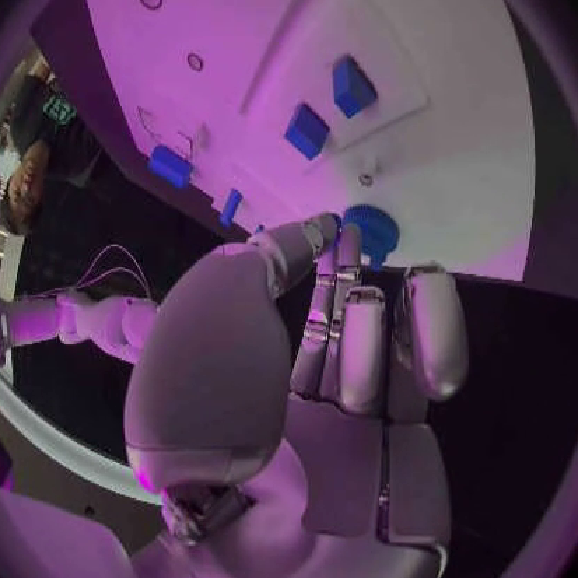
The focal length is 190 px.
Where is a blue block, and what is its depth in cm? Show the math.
Location: (307, 130)
Endpoints: (292, 117), (322, 147)
Size in pixels = sqrt((322 - 292)^2 + (147 - 117)^2) = 42 px
Real size ≈ 2.2 cm
Depth = focal length * real size / size in pixels = 190 * 2.2 / 42 = 10.0 cm
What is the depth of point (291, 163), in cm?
14.9
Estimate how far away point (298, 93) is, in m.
0.086
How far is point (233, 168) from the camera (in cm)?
19.7
